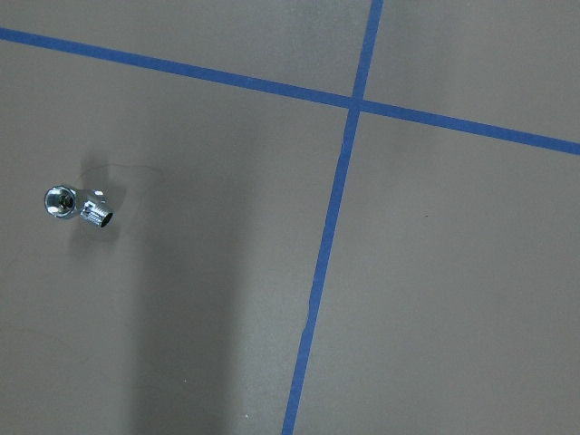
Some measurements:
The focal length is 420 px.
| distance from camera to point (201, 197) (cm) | 37.2 |
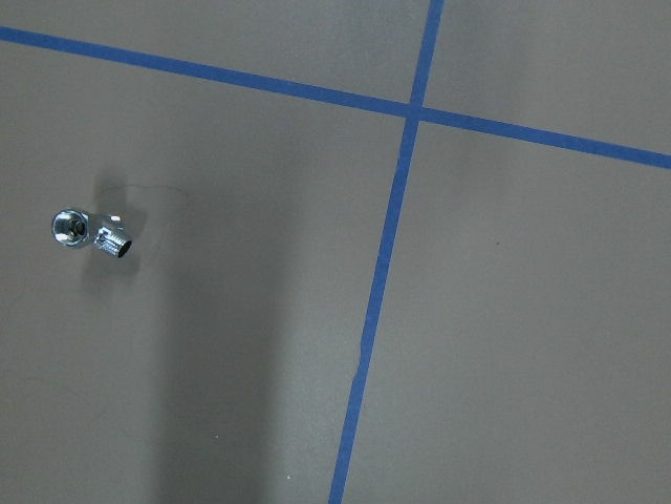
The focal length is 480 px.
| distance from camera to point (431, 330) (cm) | 37.3 |
